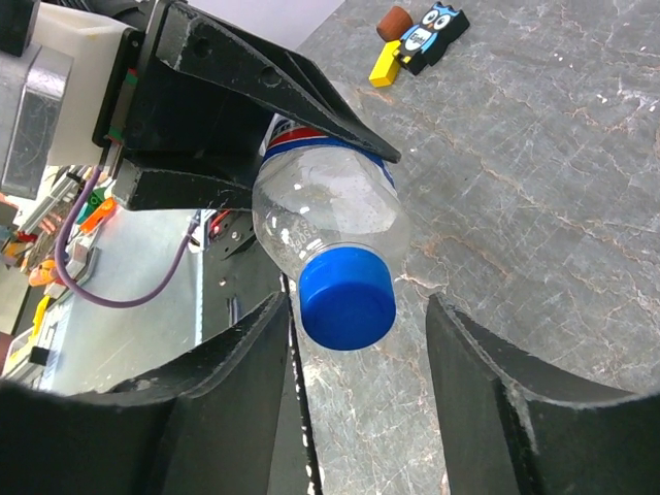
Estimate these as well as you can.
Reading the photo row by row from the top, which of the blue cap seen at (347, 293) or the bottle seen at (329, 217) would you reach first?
The bottle

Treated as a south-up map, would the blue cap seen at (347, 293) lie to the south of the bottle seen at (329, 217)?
No

